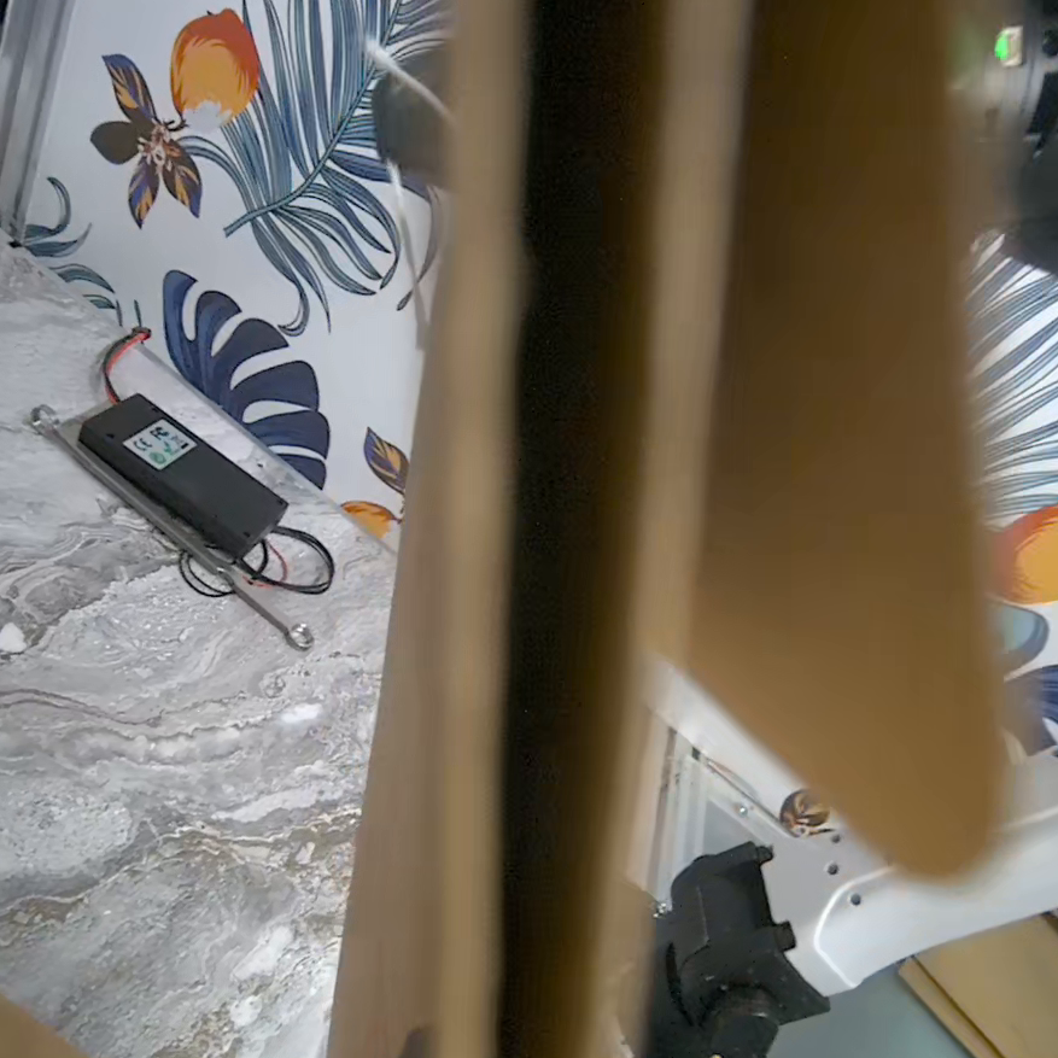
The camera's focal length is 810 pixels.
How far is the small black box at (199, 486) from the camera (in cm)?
56.2
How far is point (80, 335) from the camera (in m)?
0.66
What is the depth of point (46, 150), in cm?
72.1
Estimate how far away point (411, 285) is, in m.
0.67
